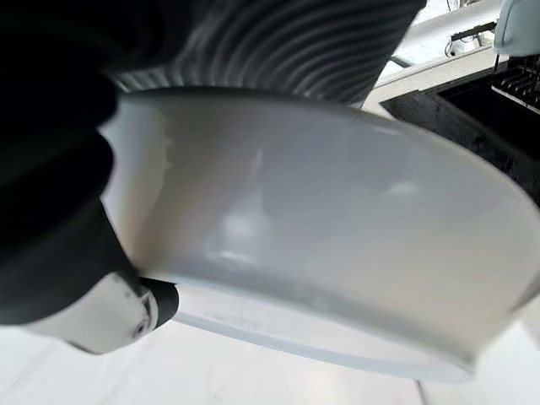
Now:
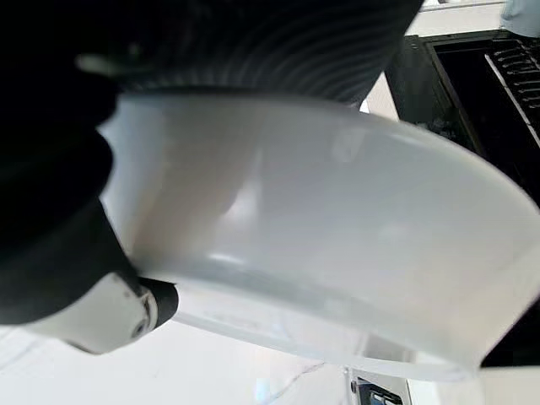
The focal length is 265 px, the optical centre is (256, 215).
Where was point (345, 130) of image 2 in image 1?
moved
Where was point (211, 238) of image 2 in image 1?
moved
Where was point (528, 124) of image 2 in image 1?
out of view
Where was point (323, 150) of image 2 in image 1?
moved
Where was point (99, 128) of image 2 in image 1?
on the gripper
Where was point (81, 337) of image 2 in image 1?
on the gripper
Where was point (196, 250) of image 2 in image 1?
moved
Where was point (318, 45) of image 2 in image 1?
on the gripper
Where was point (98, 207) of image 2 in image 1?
on the gripper
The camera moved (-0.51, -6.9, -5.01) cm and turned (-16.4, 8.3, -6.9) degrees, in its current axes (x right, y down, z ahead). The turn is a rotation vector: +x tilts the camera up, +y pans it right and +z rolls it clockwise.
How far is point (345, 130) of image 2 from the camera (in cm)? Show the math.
Same point in image 1: it moved, so can't triangulate
Estimated depth ≈ 6.2 cm
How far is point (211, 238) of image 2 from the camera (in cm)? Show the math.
Same point in image 1: it moved, so can't triangulate
Estimated depth ≈ 7.4 cm
